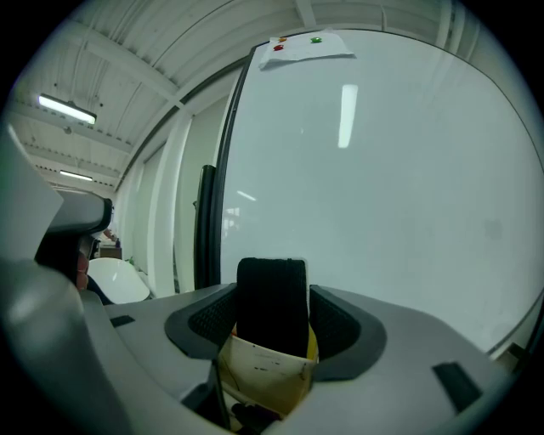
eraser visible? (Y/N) Y
